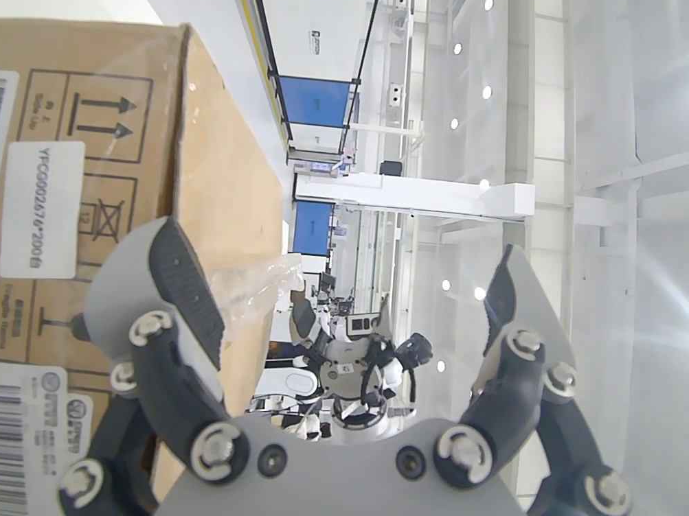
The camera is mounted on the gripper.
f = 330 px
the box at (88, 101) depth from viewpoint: 117 millimeters.
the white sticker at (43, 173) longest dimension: 50 millimeters.
